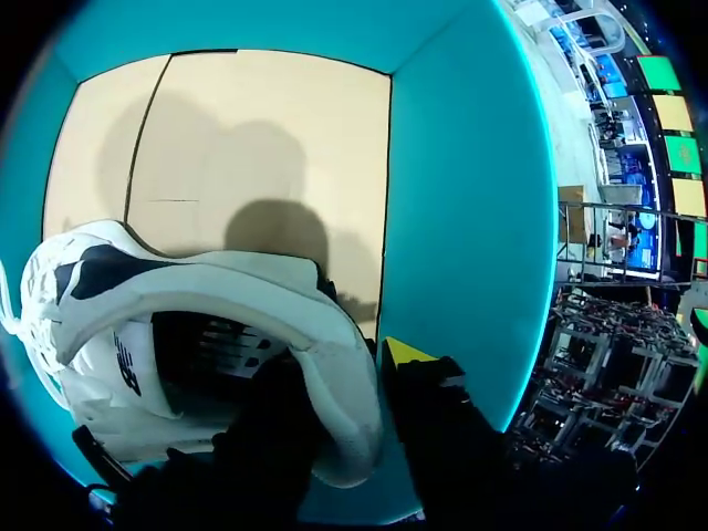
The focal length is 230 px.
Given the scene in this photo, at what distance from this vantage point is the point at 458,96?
10.6 cm

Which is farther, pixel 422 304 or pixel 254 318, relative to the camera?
pixel 422 304

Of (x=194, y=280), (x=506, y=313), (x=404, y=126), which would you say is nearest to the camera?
(x=194, y=280)

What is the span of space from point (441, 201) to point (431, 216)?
1.2 cm

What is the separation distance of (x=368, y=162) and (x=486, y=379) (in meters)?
0.169

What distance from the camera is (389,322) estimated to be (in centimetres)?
17.6

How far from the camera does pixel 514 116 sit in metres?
0.074

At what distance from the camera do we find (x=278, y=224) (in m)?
0.157

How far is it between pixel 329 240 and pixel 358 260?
0.093 feet

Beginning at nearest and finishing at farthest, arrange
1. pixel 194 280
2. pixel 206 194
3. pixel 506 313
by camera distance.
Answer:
pixel 194 280 → pixel 506 313 → pixel 206 194

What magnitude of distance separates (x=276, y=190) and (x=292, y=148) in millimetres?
34

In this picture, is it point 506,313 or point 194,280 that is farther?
point 506,313

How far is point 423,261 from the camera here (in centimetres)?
14.3

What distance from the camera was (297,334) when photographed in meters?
0.065

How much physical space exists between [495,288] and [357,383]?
7.2cm

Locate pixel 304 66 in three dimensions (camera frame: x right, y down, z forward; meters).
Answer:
(-0.043, -0.158, 0.146)

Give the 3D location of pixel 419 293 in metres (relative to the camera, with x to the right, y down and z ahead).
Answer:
(0.040, 0.024, 0.144)

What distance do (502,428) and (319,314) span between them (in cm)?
10.2

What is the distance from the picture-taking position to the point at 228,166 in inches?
5.45

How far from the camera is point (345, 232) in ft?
0.578

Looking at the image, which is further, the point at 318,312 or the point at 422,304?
the point at 422,304

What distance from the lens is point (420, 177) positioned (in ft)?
0.476

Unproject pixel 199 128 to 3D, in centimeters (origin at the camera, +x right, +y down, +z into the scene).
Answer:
(-11.5, -9.3, 12.5)
